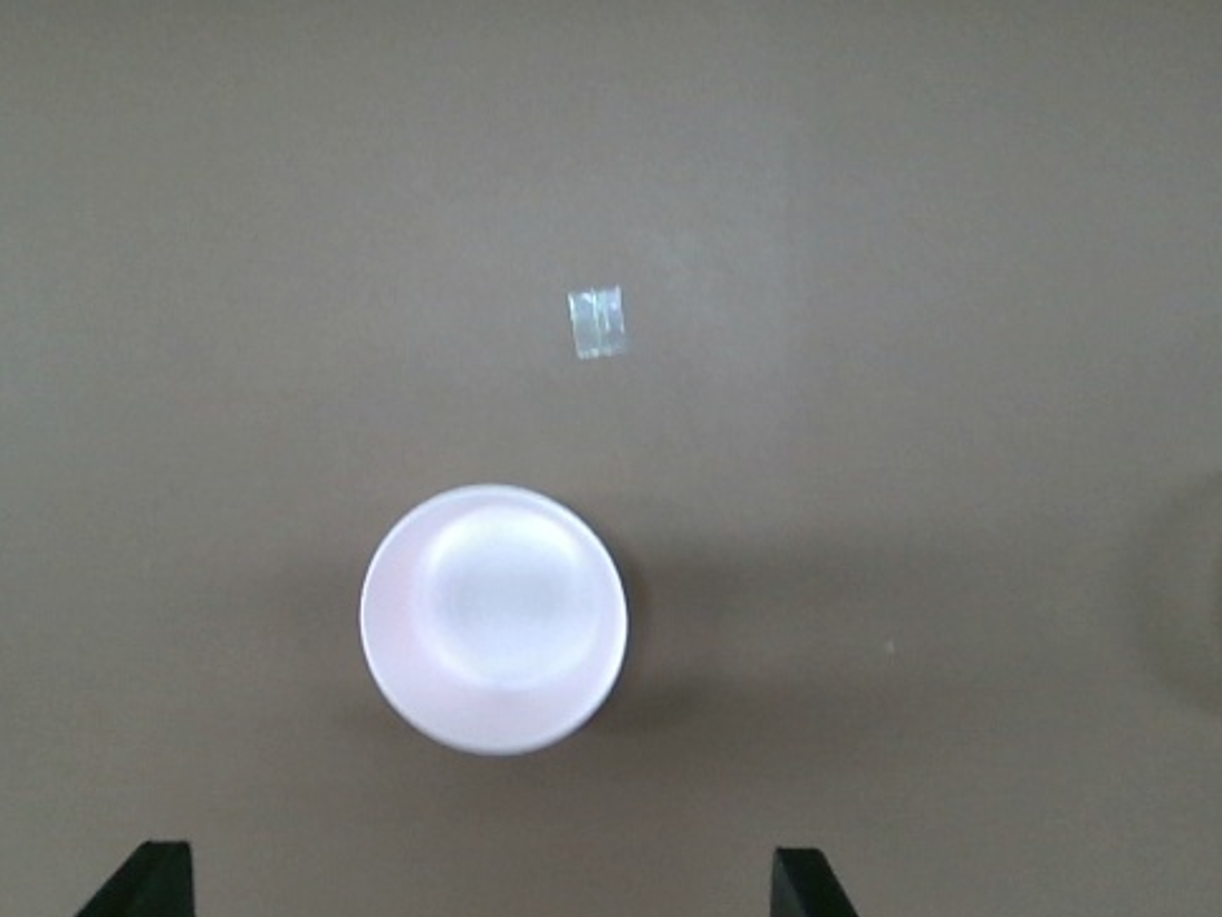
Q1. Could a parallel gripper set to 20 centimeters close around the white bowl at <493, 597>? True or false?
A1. True

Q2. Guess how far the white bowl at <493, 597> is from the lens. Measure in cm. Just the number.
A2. 47.6

